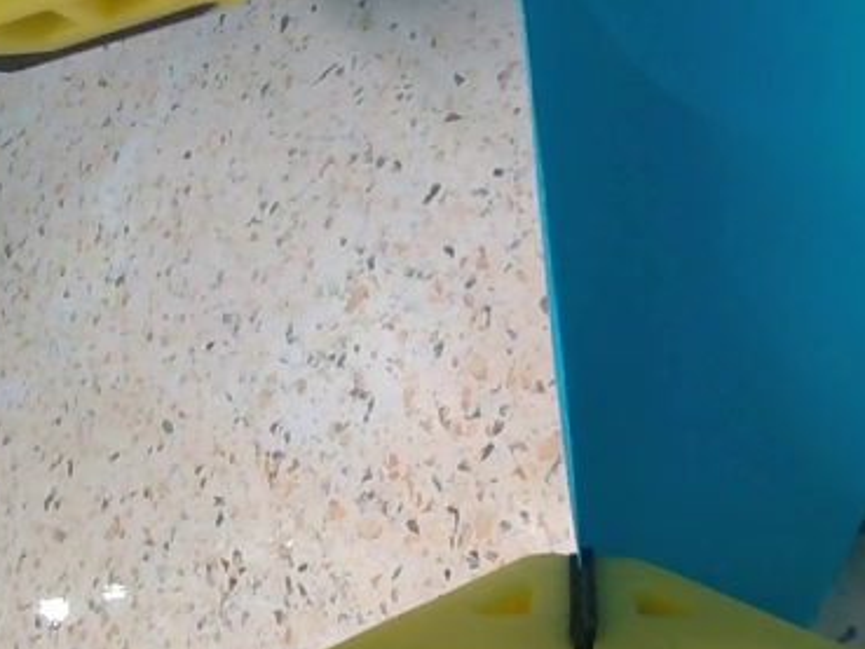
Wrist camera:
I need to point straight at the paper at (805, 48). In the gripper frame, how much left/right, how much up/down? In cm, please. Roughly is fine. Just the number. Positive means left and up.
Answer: -3, 5
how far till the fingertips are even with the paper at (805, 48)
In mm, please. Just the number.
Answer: 50
